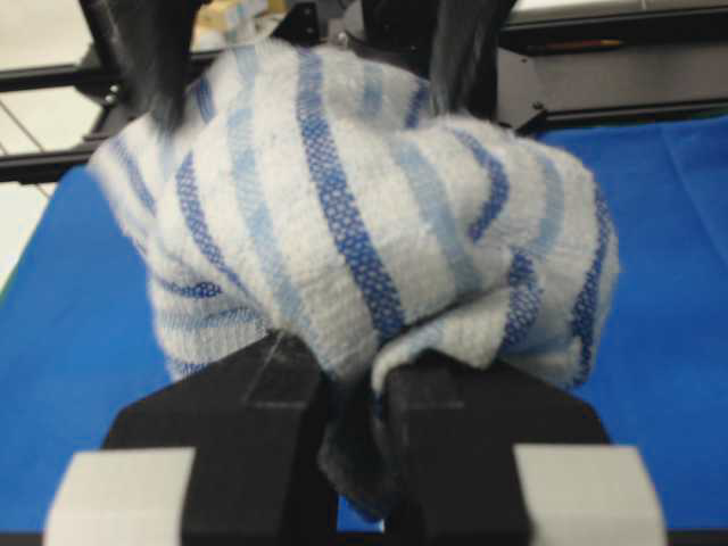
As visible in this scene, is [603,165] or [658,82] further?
[658,82]

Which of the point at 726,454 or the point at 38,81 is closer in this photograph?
the point at 726,454

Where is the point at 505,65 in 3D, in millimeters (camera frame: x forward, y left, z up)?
(646, -128, 191)

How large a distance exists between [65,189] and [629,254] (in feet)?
1.467

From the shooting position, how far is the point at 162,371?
1.518ft

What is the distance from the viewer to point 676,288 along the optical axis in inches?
18.38

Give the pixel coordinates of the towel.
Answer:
(364,216)

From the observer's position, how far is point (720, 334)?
43.7cm

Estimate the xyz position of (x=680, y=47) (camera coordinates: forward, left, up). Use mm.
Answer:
(690, -301, 222)

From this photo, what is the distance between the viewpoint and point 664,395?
412 millimetres

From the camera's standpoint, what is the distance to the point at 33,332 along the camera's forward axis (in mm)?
501

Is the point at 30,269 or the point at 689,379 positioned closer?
the point at 689,379

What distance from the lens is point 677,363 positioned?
1.397 ft

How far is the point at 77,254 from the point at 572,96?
434mm

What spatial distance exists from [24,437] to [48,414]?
0.018 metres

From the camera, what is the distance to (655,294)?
0.466 m

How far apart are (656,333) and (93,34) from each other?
58.3cm

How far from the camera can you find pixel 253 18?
2.532 meters
